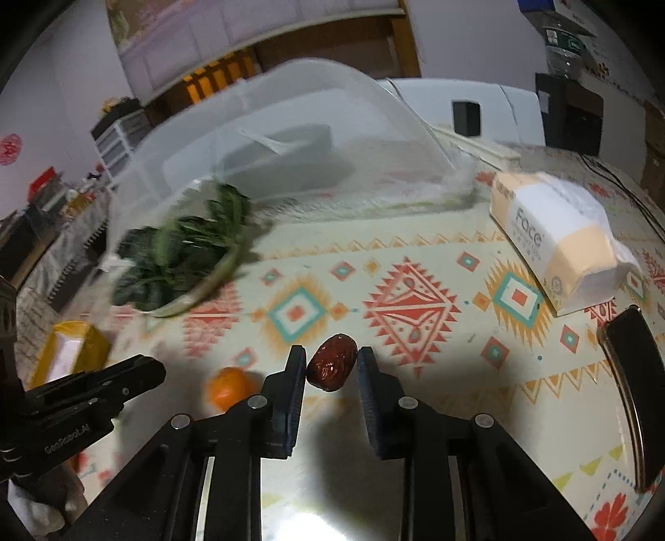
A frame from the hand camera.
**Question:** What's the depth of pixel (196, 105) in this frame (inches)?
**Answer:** 12.3 in

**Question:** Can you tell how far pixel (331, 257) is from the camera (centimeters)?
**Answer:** 24.1 cm

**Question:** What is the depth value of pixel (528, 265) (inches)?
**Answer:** 6.9 in

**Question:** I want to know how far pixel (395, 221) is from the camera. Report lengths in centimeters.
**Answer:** 25.7 cm

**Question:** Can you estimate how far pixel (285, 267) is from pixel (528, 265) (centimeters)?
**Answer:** 23.1 cm

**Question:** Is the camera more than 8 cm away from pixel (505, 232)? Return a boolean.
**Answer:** true

